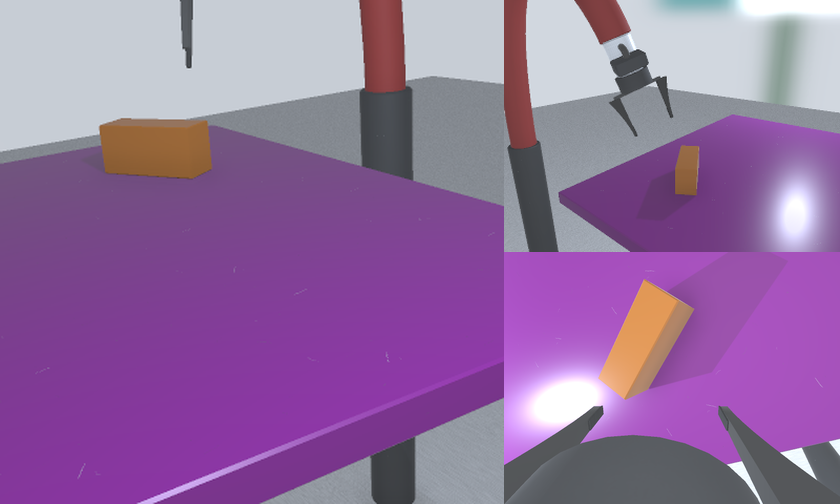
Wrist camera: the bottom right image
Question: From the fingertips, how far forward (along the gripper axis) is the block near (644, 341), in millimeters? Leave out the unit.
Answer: 84

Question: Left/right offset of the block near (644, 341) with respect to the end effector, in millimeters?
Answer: 23 to the left

